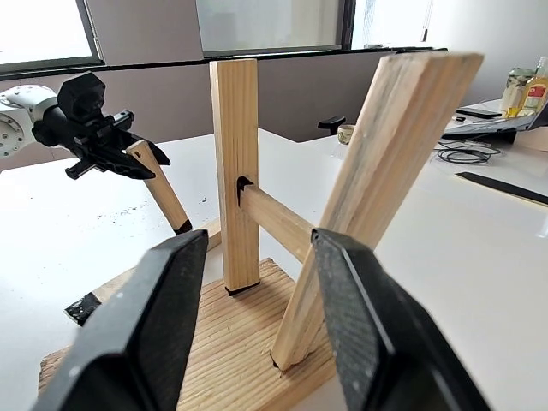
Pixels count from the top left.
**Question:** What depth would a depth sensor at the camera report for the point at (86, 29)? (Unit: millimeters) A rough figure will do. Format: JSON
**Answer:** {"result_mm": 1120}

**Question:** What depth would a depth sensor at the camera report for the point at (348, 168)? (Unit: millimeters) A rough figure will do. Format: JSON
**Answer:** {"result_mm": 115}

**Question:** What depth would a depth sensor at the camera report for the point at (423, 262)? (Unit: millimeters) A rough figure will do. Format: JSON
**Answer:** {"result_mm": 327}

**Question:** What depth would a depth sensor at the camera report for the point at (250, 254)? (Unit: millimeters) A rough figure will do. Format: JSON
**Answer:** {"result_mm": 265}

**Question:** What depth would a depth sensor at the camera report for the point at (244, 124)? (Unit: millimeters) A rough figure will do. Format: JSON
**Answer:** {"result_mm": 223}

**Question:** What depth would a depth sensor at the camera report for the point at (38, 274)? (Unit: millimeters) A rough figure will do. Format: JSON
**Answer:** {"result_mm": 338}

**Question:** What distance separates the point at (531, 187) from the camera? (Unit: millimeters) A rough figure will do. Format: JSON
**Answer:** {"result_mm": 483}

